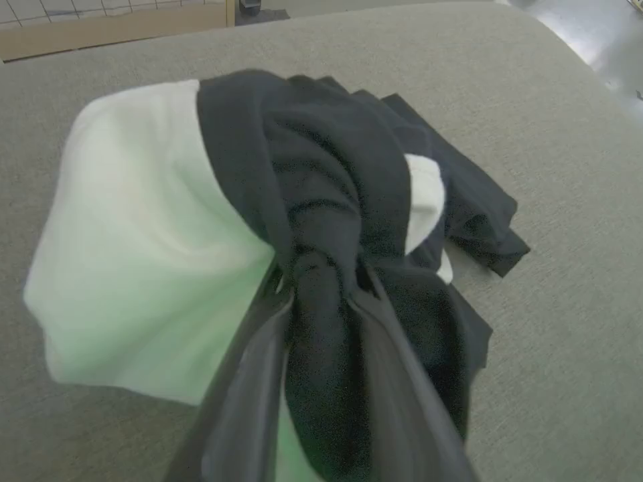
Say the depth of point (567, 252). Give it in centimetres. About 27.6cm.
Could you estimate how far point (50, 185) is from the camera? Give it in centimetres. About 18.0cm.
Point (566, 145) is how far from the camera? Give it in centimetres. About 34.1cm.
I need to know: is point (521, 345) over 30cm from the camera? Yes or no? No.
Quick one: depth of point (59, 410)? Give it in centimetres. About 14.2cm.
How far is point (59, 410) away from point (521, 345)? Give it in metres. About 0.267m.
